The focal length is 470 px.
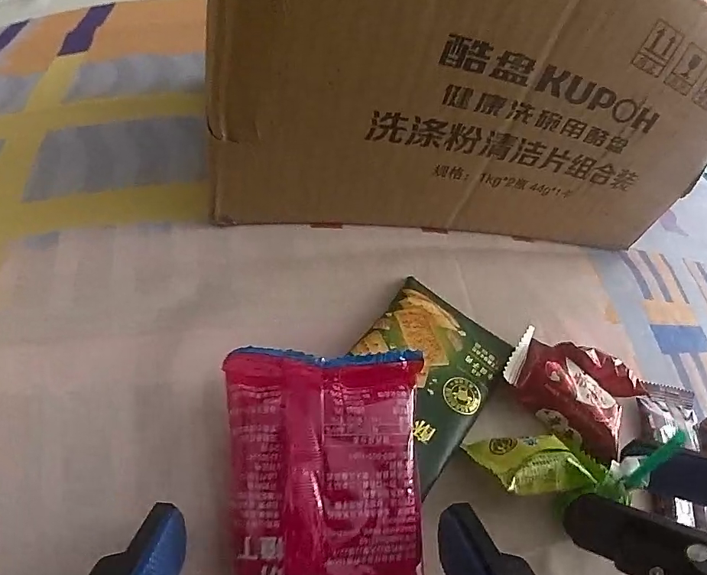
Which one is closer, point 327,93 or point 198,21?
point 327,93

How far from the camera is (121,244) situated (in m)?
0.167

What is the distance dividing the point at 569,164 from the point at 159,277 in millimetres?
168

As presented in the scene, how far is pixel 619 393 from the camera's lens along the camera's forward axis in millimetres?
159

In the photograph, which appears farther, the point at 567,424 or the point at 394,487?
the point at 567,424

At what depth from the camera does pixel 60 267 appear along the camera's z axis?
155mm

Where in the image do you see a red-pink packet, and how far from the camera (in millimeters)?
(322, 490), 105 millimeters

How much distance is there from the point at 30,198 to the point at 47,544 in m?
0.151

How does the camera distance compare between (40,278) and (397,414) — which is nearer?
(397,414)

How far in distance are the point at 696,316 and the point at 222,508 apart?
285 mm

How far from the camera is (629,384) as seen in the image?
0.157 meters

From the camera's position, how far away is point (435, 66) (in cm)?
13.6

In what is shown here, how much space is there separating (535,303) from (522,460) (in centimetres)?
8.7

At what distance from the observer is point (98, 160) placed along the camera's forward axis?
19.6 centimetres

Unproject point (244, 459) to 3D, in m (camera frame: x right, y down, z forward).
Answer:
(-0.027, 0.042, 0.109)

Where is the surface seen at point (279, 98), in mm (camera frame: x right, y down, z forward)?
(-21, -60, 137)

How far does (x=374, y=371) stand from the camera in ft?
0.405

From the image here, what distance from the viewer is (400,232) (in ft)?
0.661
